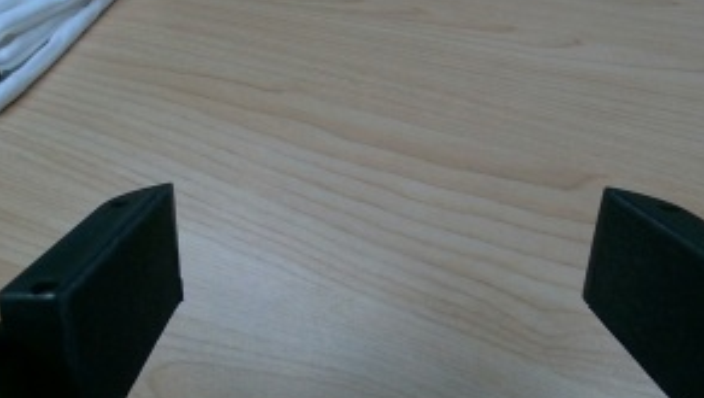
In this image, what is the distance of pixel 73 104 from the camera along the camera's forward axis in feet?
0.741

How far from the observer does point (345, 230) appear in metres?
0.180

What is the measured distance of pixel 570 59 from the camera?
25.2 cm

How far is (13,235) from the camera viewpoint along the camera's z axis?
0.580 feet

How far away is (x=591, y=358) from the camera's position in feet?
0.492

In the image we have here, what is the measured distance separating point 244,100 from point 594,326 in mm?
161

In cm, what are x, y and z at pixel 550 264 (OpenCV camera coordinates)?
(6.4, 2.1, 17.1)

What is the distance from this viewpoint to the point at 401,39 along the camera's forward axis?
0.264m

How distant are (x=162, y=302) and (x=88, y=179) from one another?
0.126 metres

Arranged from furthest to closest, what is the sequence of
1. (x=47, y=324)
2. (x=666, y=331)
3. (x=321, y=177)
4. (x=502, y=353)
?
(x=321, y=177)
(x=502, y=353)
(x=666, y=331)
(x=47, y=324)

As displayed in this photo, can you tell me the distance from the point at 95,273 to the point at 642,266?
0.273 ft

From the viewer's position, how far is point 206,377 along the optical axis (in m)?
0.145

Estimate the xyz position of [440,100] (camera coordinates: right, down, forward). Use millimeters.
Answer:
(38, -44, 230)

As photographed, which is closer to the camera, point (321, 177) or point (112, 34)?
point (321, 177)

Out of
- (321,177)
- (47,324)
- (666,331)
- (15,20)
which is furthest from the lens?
(15,20)

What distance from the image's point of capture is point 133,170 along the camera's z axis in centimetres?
19.9

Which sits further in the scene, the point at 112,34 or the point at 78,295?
the point at 112,34

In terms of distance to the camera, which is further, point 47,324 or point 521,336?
point 521,336

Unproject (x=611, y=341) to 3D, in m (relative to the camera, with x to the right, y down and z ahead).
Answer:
(0.074, 0.041, 0.154)

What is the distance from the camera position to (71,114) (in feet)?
0.727

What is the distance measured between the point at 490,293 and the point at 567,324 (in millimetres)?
23

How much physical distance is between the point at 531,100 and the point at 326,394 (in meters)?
0.156

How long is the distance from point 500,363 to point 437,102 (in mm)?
118
